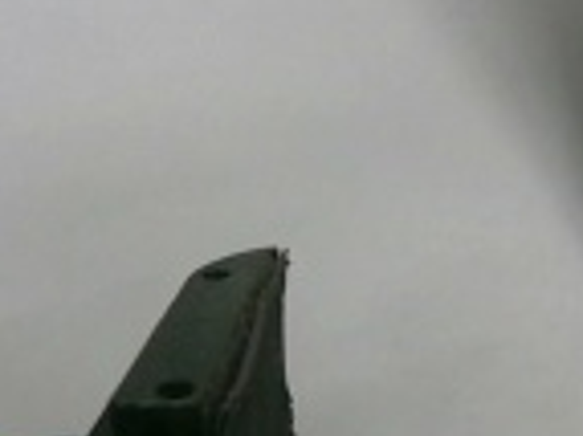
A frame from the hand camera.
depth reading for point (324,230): 18 cm.
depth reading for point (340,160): 19 cm.
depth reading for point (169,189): 18 cm.
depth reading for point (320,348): 16 cm.
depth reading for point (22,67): 19 cm.
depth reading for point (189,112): 19 cm.
